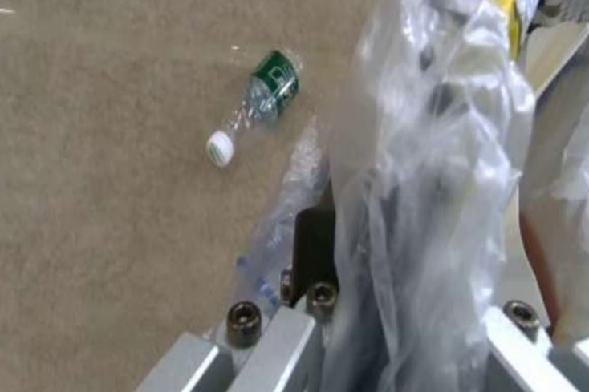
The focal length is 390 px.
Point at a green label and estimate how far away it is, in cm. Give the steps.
Position in the image: (276, 71)
Edges: (268, 87), (295, 70)
Size in the image = √((295 − 268)² + (87 − 70)²) = 32 px
True size ≈ 4.4 cm
Distance from the camera = focal length × true size ÷ size in the image = 390 × 4.4 ÷ 32 = 53.6 cm
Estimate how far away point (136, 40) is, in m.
0.505
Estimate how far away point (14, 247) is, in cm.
39.0
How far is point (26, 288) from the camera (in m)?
0.383
